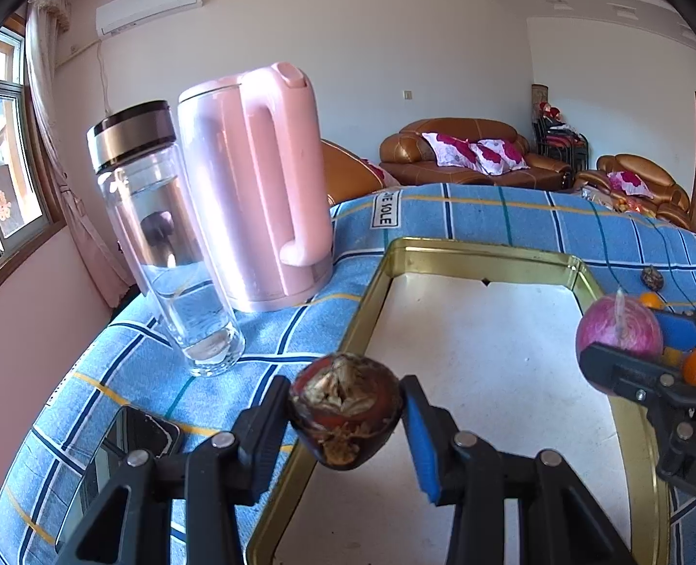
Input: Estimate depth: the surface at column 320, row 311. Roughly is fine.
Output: It's 0.28 m away.
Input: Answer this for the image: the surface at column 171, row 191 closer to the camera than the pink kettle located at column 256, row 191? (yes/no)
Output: Yes.
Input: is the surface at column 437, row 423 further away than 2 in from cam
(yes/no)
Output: Yes.
